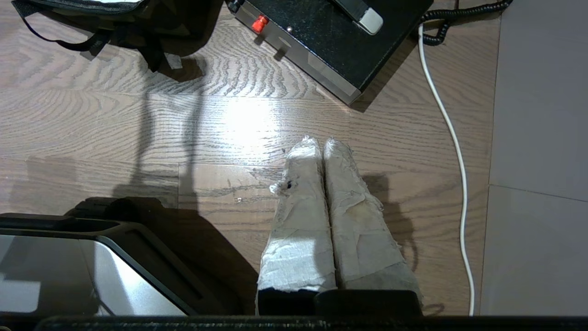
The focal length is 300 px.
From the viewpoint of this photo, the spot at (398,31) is 16.3 in away.
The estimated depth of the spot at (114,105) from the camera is 22.6 in.
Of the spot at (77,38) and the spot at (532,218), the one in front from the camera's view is the spot at (532,218).
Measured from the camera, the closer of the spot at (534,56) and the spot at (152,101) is the spot at (534,56).
